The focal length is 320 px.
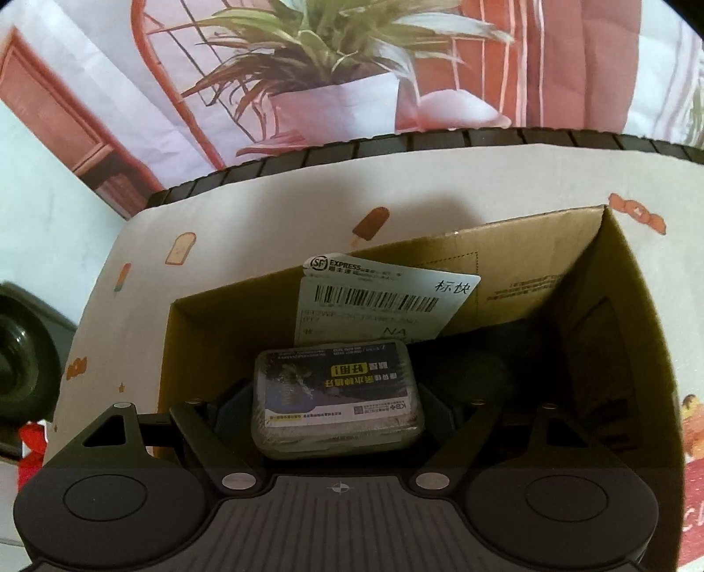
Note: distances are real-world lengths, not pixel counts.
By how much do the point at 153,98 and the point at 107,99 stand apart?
0.081 metres

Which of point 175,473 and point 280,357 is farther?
point 280,357

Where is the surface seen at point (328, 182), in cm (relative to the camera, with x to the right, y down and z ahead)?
(-0.9, -12.8, 32.1)

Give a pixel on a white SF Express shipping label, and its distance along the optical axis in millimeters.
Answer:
[387, 299], 142 millimeters

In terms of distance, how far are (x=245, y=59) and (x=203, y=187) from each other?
0.656ft

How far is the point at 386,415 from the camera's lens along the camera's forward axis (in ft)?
0.391

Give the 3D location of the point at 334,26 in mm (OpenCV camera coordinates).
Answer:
(-2, -258, 221)

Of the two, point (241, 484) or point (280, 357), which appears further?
point (280, 357)

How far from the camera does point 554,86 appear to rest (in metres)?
0.218

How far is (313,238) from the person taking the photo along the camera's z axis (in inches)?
11.35

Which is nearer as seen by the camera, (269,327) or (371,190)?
(269,327)

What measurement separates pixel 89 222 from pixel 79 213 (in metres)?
0.060

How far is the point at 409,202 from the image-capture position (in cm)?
27.2

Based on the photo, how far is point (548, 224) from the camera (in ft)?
0.342

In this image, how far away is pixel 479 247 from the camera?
0.384 ft

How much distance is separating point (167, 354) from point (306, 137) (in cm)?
31.4

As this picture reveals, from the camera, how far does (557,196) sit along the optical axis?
0.220 metres

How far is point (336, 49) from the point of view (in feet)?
0.806

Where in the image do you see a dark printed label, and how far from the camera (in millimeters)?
[336, 396], 126 millimeters
